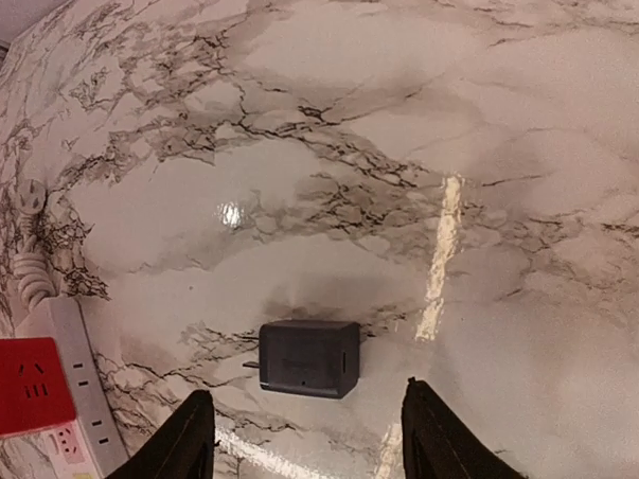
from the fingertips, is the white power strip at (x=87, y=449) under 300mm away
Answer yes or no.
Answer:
Yes
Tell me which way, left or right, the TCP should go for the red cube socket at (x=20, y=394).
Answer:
left
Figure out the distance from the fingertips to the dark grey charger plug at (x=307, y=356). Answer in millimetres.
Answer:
35
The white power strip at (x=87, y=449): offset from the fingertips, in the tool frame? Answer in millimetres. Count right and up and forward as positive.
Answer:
[-140, -123, 34]
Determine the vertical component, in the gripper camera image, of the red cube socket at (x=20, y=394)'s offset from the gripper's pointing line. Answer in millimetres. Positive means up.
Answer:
-75
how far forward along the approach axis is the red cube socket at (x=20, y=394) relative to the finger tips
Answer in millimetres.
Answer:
36
